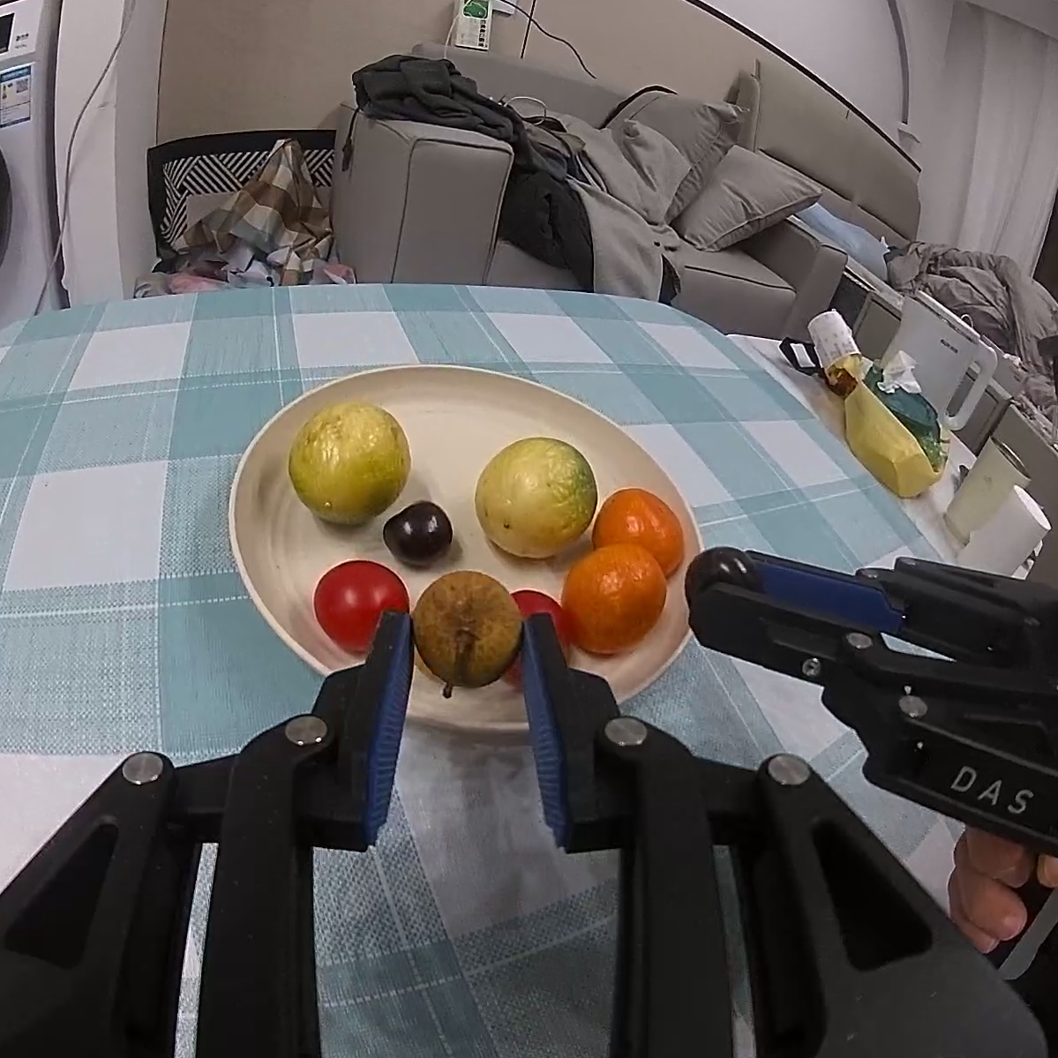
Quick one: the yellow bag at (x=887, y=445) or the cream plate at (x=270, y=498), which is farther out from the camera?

the yellow bag

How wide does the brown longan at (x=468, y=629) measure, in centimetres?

2.4cm

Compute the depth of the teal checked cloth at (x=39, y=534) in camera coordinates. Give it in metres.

0.188m

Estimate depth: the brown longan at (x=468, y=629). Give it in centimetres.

11.4cm

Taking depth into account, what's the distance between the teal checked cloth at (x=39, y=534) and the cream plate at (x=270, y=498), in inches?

4.5in

